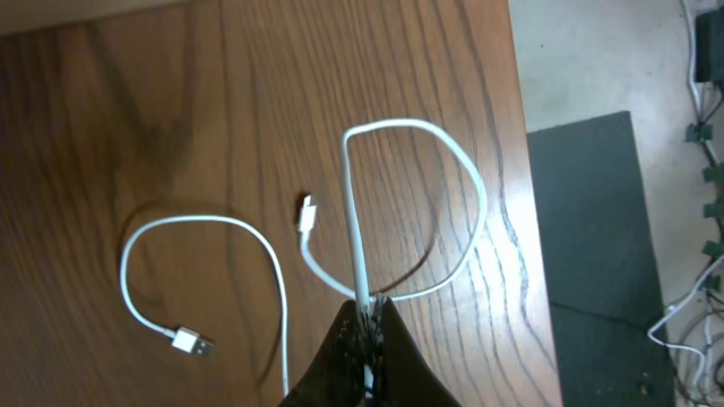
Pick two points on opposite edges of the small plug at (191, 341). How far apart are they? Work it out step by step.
Real size ≈ 2.6 cm
Edge pixels: (176, 335), (211, 351)
Size in the image = √((211 - 176)² + (351 - 335)²) = 38 px
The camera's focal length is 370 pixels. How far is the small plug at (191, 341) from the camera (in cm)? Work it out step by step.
Depth = focal length × real size / size in the image = 370 × 2.6 / 38 = 25.3 cm
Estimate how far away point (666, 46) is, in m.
1.089
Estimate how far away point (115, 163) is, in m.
0.237
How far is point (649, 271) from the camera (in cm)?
117.9
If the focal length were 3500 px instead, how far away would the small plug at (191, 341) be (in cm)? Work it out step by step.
Depth = focal length × real size / size in the image = 3500 × 2.6 / 38 = 239.5 cm
